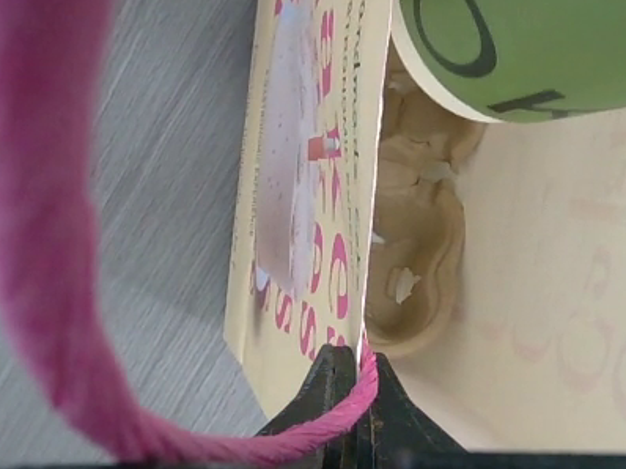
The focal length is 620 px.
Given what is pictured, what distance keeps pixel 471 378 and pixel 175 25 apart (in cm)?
25.1

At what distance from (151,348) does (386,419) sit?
31.0cm

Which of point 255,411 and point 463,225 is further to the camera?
point 255,411

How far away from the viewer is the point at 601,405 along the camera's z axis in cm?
21.5

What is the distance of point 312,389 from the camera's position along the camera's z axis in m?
0.11

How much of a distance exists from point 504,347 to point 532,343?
22mm

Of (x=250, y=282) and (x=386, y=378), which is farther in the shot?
(x=250, y=282)

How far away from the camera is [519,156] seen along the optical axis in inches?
11.61

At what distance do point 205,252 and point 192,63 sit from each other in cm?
10.8

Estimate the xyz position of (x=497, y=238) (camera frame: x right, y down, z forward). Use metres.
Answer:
(0.093, 0.002, 0.306)

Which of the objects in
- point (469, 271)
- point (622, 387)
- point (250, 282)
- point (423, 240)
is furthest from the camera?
point (423, 240)

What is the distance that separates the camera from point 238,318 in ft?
1.06

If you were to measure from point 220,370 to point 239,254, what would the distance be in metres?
0.10

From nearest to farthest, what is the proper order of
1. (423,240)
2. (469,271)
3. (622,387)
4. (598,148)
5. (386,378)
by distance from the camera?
(386,378)
(622,387)
(598,148)
(469,271)
(423,240)

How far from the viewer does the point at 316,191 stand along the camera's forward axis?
0.17 meters

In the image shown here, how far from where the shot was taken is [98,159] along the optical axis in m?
0.37

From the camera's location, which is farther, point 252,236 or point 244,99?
point 244,99

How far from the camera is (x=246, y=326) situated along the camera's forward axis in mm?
291

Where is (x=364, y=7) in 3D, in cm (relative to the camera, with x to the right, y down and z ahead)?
(1.1, -4.6, 12.8)

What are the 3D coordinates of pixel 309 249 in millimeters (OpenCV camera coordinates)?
(-1, 4, 176)

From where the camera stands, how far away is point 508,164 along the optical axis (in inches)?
11.95

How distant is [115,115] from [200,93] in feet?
0.16

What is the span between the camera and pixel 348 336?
132mm
